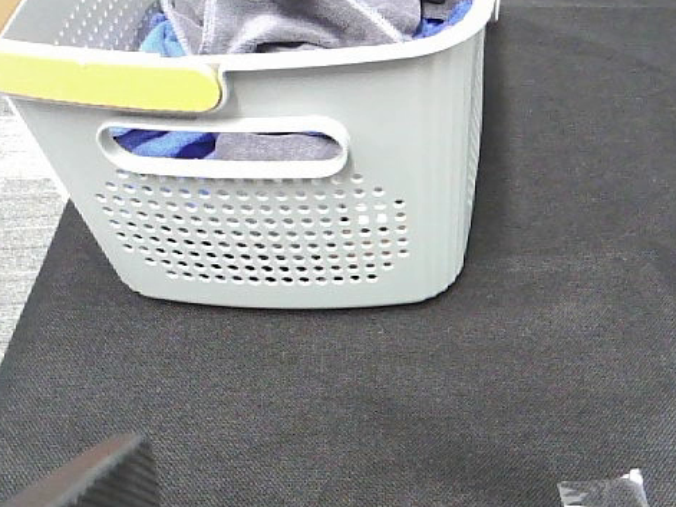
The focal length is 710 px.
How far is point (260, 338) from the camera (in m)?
0.444
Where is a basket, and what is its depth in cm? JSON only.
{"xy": [282, 200], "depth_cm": 37.0}
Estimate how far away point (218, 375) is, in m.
0.427
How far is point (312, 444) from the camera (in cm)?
39.6
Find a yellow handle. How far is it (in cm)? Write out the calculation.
Position in the image: (105, 78)
Endpoints: (99, 106), (105, 50)
Size in pixels = sqrt((105 - 99)**2 + (106 - 50)**2) = 56 px
Physical size ~ 2.5 cm
Distance = focal length * physical size / size in pixels = 710 * 2.5 / 56 = 31.7 cm
